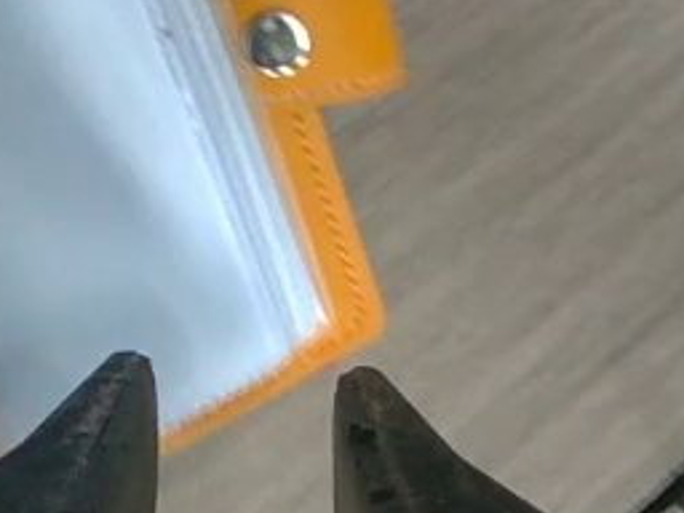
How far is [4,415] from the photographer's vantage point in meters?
0.17

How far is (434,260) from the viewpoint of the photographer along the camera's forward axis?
0.678ft

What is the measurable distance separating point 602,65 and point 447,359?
62mm

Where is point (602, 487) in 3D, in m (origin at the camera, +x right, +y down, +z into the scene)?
(0.051, 0.046, 0.234)

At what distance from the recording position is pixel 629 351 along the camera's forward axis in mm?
231

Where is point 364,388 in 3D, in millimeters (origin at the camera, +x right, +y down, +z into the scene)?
(2, 15, 133)

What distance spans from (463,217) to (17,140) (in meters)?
0.08

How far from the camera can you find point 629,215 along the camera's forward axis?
226 millimetres

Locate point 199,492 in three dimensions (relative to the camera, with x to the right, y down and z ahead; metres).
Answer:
(-0.024, 0.039, 0.192)

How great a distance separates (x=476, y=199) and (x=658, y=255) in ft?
0.15

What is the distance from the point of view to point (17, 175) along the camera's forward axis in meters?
0.16

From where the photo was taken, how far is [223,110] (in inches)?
6.71

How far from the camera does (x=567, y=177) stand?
0.715 ft

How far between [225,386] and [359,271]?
3.0cm

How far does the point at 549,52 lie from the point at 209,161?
0.07 meters

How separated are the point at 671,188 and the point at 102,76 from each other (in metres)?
0.12

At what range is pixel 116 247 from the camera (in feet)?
0.56

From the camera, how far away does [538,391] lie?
222mm
